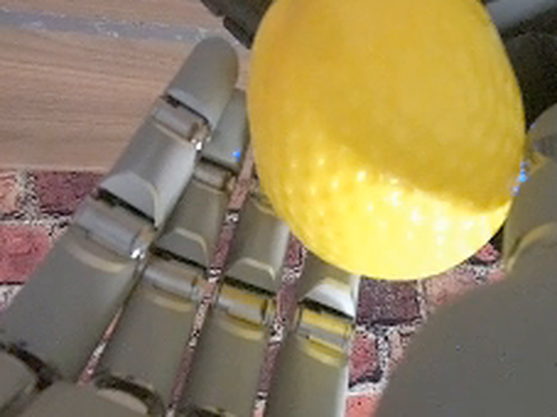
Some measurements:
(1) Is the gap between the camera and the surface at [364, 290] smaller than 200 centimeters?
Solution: Yes
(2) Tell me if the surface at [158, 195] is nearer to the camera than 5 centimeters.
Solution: No
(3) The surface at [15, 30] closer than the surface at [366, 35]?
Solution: No
